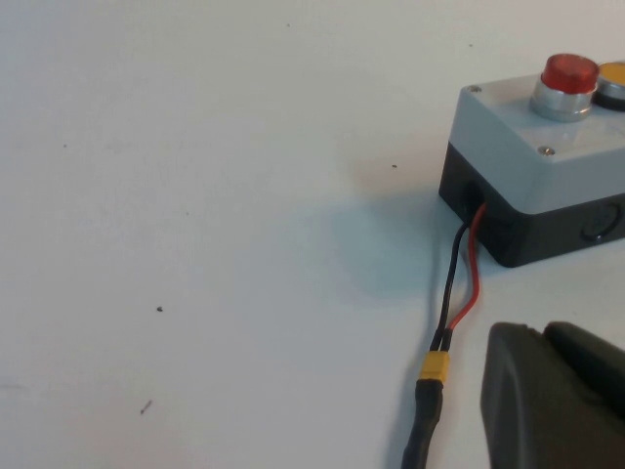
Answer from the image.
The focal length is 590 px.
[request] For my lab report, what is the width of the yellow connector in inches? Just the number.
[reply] 0.4
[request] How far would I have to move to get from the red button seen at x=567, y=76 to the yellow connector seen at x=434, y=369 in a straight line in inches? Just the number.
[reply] 5.6
